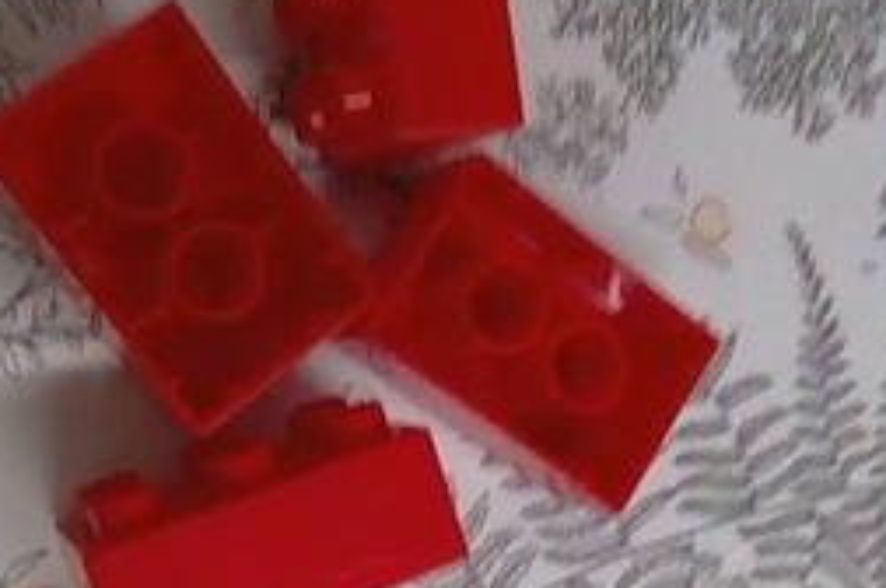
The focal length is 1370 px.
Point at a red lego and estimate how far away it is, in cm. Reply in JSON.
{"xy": [138, 162], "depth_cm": 17.6}
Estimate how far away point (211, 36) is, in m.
0.200
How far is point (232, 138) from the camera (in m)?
0.180
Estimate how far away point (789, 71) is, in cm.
23.6
